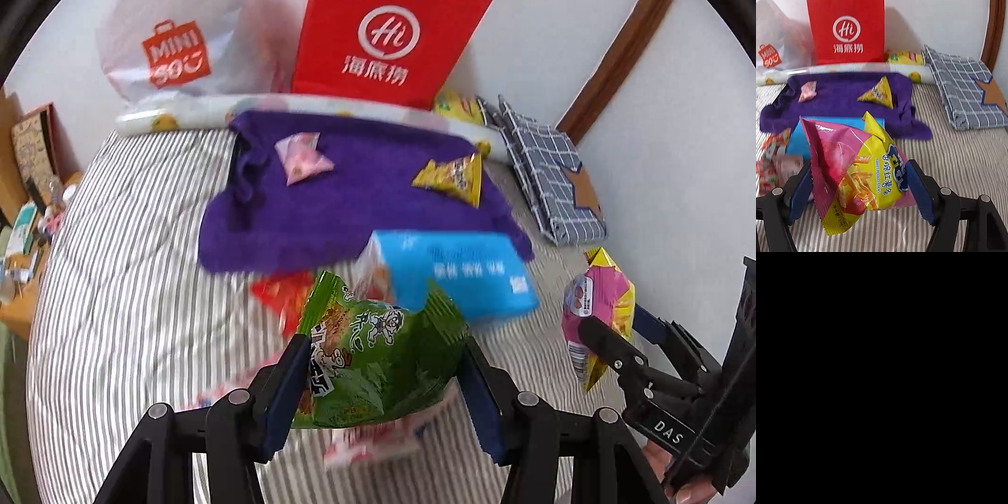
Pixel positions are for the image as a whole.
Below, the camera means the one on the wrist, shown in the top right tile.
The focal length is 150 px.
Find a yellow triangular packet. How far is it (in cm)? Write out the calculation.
Pixel: (878, 95)
Edge pixels: (875, 103), (882, 77)
Apparent size = √((882 − 875)² + (103 − 77)²) = 27 px
Real size ≈ 6.2 cm
Distance from the camera = focal length × real size / apparent size = 150 × 6.2 / 27 = 34.4 cm
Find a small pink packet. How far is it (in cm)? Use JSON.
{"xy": [807, 91], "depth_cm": 37.6}
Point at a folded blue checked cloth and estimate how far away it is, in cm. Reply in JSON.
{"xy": [968, 85], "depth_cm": 35.7}
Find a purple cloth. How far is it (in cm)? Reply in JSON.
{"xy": [839, 102], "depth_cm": 37.3}
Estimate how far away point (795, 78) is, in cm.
42.6
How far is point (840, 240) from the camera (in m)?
0.16
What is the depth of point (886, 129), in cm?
27.4
